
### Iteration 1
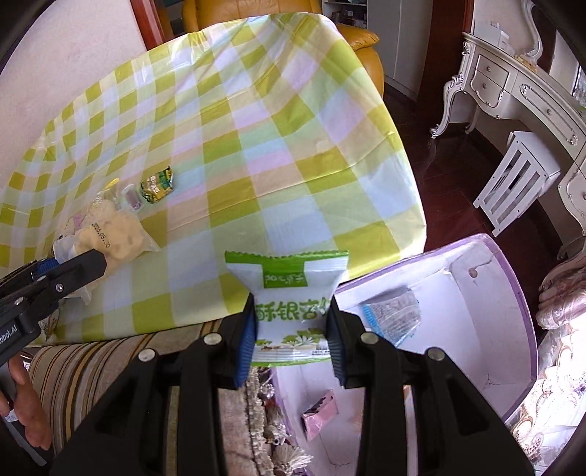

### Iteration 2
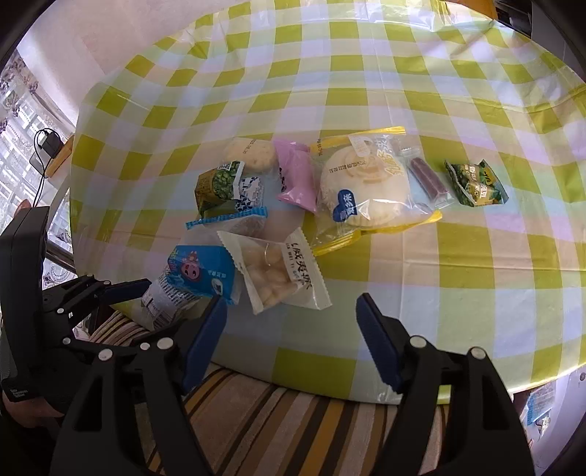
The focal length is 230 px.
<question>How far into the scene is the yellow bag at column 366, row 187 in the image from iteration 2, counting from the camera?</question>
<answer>~14.2 centimeters</answer>
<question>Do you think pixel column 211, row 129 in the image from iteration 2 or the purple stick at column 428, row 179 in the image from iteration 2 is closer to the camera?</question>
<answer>the purple stick at column 428, row 179 in the image from iteration 2</answer>
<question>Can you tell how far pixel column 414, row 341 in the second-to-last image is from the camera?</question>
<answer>~27.3 centimeters</answer>
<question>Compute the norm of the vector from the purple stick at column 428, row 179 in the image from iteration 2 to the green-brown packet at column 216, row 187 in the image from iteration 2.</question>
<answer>~18.5 centimeters</answer>
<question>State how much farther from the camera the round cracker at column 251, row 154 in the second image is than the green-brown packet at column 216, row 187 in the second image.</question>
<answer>~3.1 centimeters</answer>
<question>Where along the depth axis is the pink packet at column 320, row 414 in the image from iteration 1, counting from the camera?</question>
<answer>~20.3 centimeters</answer>
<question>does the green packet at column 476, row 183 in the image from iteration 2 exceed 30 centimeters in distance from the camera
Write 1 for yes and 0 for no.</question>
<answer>0</answer>
